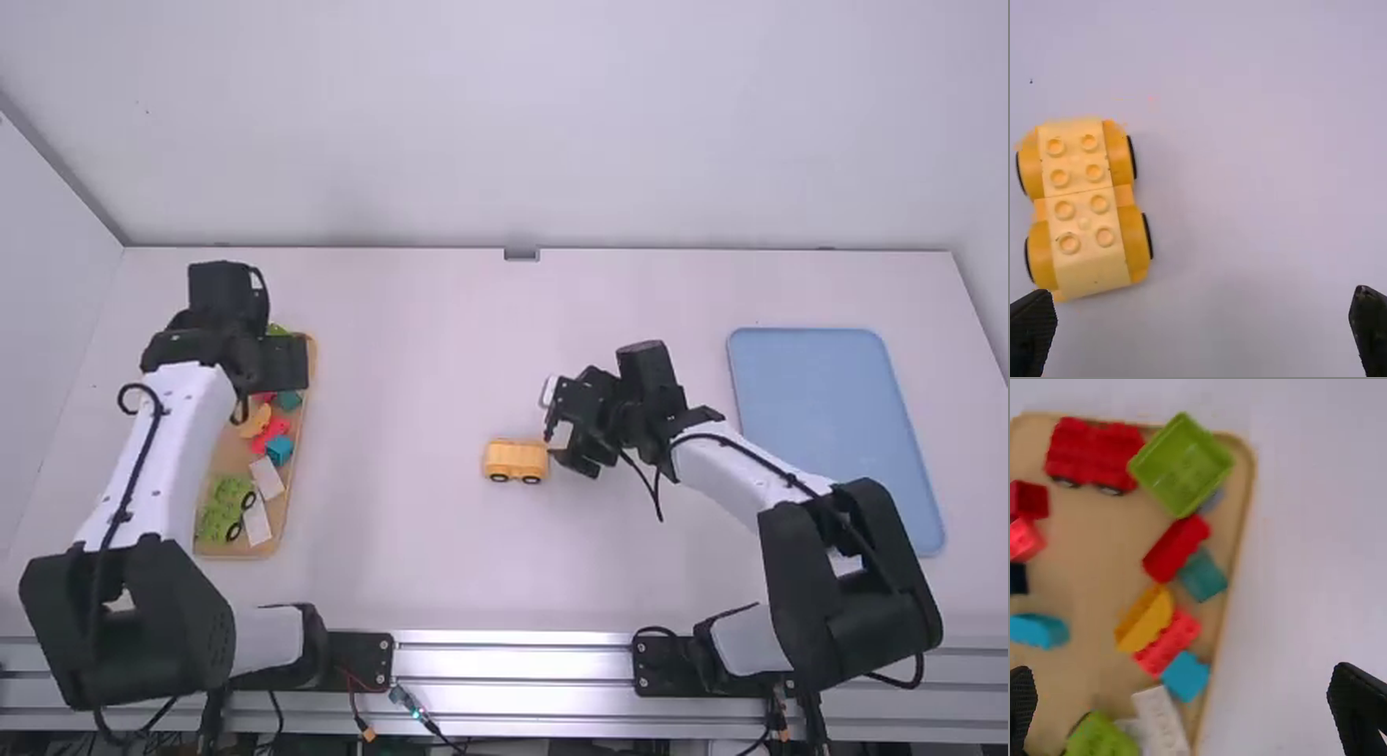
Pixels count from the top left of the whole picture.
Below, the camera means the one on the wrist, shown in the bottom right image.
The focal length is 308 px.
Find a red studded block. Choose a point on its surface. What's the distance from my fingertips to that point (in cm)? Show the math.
Where the fingertips would meet: pixel (1183, 681), depth ≈ 9.5 cm
Red studded block: pixel (1169, 644), depth ≈ 26.6 cm
Forward = object depth - fingertip depth = 26.6 - 9.5 = 17.1 cm
Right of the fingertips ≈ -1.1 cm
Down from the fingertips ≈ 2.9 cm
Straight-line distance = sqrt(forward^2 + right^2 + down^2) = sqrt(17.1^2 + (-1.1)^2 + 2.9^2) = 17.4 cm
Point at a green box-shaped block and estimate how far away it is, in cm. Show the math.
Pixel: (1183, 465)
Edge pixels: (1154, 494), (1212, 434)
Apparent size = sqrt((1212 - 1154)^2 + (494 - 434)^2) = 83 px
Physical size ≈ 6.4 cm
Depth = focal length * physical size / apparent size = 308 * 6.4 / 83 = 23.7 cm
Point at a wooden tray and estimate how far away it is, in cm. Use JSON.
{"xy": [1096, 551], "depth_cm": 29.9}
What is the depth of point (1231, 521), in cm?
27.0
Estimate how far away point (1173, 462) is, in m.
0.255
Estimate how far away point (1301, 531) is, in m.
0.262
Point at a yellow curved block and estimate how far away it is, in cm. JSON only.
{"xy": [1145, 619], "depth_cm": 25.2}
